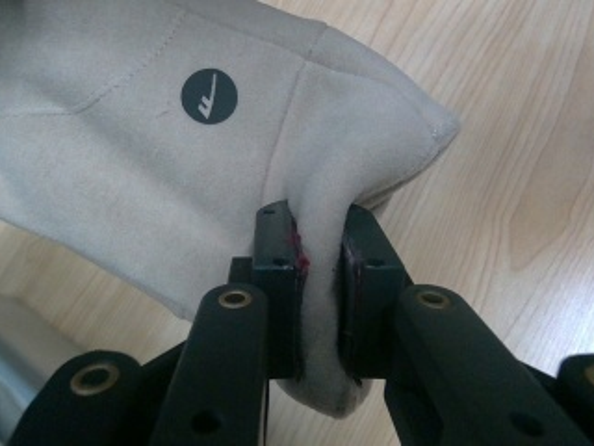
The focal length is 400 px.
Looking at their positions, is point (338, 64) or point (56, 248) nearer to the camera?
point (338, 64)

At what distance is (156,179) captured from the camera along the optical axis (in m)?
0.139

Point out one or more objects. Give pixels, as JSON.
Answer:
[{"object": "little round dark logo", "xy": [208, 97]}]

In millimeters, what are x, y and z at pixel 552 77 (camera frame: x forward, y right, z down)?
(224, 137, -79)

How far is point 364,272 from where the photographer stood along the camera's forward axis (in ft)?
0.251

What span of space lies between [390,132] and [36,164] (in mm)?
119

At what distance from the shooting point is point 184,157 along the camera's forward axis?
13.8 cm

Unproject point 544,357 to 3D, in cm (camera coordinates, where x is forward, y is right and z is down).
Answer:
(17.9, 10.7, 5.8)

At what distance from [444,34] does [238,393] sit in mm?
263

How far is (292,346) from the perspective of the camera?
8.0 centimetres

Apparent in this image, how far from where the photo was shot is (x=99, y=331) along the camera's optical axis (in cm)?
24.2

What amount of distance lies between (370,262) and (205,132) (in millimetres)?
87

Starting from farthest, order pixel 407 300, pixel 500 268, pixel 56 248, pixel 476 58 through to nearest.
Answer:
pixel 56 248
pixel 476 58
pixel 500 268
pixel 407 300

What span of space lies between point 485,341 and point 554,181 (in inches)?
6.95

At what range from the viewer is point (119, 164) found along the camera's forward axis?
140 millimetres

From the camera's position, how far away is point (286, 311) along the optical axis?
7.8 cm

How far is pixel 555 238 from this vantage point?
19.5 centimetres

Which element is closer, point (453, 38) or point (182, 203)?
point (182, 203)
